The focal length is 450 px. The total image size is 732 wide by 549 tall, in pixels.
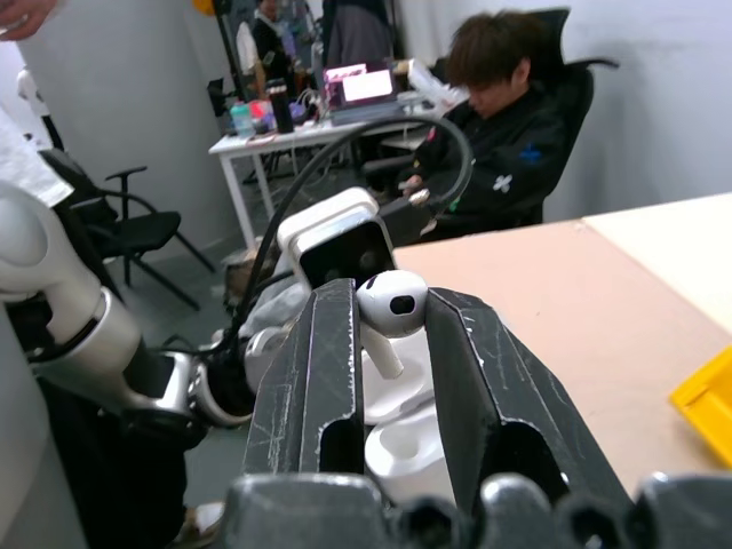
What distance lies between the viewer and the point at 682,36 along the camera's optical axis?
941 mm

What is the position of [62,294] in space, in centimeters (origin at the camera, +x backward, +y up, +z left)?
(-27.2, -1.3, 18.0)

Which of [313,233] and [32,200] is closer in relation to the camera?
[313,233]

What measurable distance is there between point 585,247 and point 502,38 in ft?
2.256

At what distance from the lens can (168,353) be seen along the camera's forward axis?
1.168 feet

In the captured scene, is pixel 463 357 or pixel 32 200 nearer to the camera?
pixel 463 357

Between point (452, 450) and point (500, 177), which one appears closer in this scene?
point (452, 450)

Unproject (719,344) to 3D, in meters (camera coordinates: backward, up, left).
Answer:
(-0.416, -0.066, -0.336)

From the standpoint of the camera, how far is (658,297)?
0.498 m

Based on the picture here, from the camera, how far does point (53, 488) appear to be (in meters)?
0.244

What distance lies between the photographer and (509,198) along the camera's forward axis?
1.044 meters

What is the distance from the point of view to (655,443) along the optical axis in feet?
1.097

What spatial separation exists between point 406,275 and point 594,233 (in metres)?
0.647

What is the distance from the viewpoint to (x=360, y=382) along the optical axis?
65mm

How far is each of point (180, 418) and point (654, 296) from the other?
500mm

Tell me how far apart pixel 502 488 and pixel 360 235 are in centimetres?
15.8

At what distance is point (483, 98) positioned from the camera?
45.32 inches
